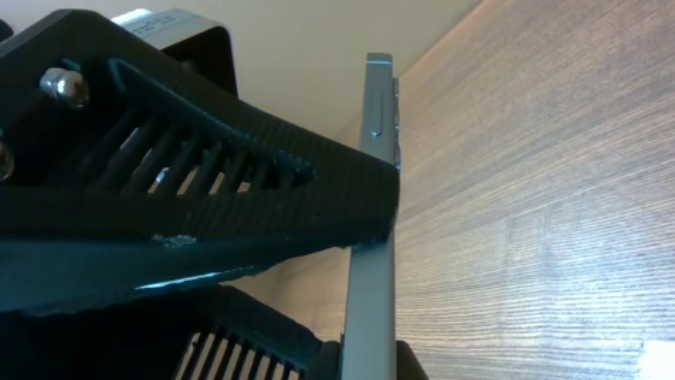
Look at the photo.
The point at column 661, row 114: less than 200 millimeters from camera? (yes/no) No.
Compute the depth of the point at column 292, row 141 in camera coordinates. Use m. 0.083 meters.
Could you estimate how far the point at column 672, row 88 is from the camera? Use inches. 9.8 inches.
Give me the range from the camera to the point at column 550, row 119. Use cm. 33.6 centimeters.
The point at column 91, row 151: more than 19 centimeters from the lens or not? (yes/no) No.
